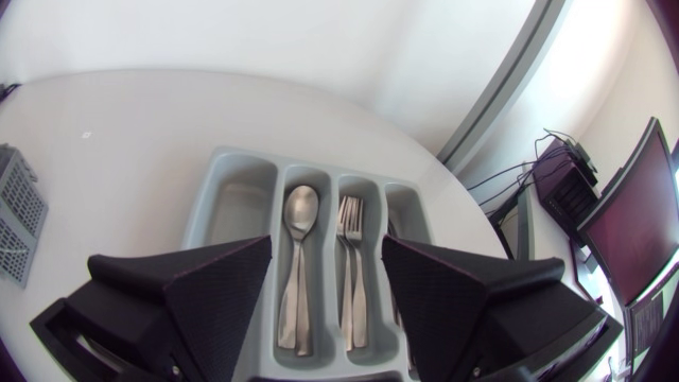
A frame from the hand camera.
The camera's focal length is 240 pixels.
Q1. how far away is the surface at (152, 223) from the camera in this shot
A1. Somewhere near 233 mm.

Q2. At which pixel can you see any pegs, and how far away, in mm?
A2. The camera can't see the pegs from here.

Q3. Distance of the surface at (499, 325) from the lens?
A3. 35 mm or so.

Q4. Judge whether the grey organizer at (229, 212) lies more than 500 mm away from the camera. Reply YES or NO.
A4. NO

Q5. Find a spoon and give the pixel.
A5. (300, 212)

